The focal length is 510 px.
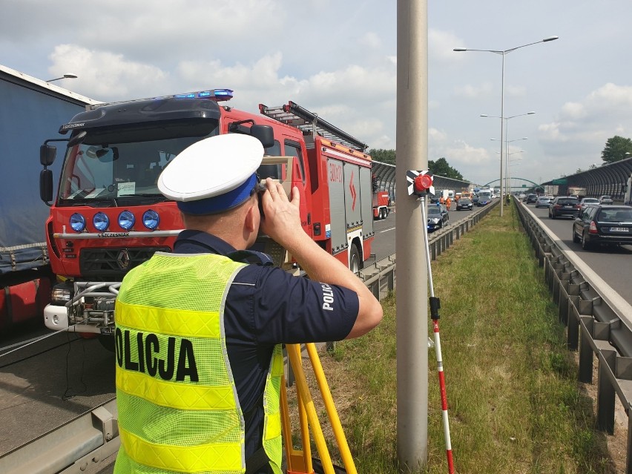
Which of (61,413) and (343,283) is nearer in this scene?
(343,283)

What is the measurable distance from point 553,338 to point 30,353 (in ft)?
21.9

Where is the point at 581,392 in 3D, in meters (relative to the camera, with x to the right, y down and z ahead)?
(2.43, 1.42, 4.64)

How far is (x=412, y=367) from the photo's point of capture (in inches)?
133

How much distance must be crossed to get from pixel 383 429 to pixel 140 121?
389cm

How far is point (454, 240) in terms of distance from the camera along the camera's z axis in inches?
745

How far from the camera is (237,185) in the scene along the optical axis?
144 centimetres

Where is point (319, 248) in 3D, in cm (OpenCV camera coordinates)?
(1, 4, 157)

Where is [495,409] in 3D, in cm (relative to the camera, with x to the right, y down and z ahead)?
(150, 145, 425)

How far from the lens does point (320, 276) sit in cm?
153

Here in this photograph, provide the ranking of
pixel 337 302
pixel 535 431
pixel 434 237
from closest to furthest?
pixel 337 302, pixel 535 431, pixel 434 237

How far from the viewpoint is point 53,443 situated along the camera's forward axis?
6.94 ft

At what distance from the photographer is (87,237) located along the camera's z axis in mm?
5316

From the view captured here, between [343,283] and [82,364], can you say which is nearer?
[343,283]

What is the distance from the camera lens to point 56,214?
554cm

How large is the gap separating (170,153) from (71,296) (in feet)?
6.04

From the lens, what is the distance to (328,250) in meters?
8.72

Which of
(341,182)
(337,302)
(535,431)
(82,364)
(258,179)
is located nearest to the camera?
(337,302)

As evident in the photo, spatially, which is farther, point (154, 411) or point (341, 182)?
point (341, 182)

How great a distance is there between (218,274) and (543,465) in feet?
10.3

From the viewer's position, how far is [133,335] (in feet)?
4.80

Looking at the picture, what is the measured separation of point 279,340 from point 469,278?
9.15m

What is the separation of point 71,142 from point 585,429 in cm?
572
